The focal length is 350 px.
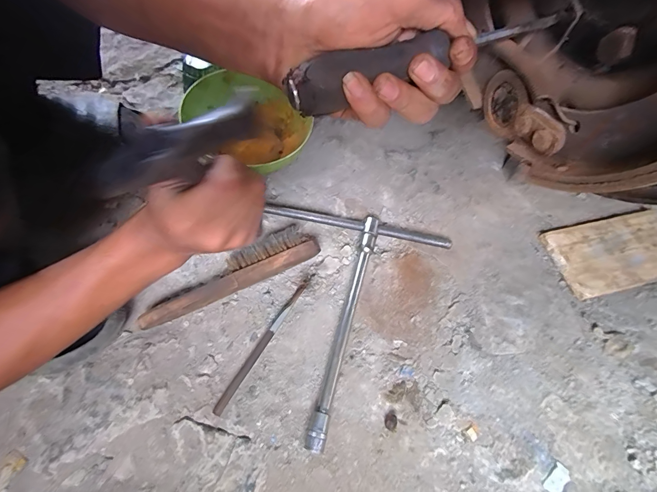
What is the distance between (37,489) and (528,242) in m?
0.642

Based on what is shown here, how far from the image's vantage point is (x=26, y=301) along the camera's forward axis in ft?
0.903

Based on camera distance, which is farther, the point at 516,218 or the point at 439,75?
the point at 516,218

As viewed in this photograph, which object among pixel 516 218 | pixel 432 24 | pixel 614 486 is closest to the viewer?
pixel 432 24

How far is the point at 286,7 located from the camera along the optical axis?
0.613 feet

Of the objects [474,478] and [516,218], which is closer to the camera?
[474,478]

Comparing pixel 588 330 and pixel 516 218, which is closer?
pixel 588 330

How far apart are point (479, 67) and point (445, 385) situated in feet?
1.109

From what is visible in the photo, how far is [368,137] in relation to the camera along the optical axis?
61.0 cm

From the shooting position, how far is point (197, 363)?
41.9 centimetres

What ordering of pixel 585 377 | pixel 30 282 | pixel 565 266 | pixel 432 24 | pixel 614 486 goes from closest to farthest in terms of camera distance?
1. pixel 432 24
2. pixel 30 282
3. pixel 614 486
4. pixel 585 377
5. pixel 565 266

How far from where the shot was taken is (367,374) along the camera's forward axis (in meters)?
0.428

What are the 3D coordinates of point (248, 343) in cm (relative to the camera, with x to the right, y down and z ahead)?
(-9.8, 12.1, 43.4)

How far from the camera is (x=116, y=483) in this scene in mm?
356

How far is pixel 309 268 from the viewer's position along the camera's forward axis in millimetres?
493

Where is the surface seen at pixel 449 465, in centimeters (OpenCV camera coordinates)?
(12.9, 23.4, 37.7)

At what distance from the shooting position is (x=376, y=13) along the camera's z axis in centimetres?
17.8

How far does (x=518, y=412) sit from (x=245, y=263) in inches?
14.58

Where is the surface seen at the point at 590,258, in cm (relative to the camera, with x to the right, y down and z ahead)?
(35.1, 1.7, 47.3)

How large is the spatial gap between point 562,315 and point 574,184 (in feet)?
1.084

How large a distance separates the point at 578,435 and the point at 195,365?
438 millimetres

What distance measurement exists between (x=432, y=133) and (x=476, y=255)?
250mm

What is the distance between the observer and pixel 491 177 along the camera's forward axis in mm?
566
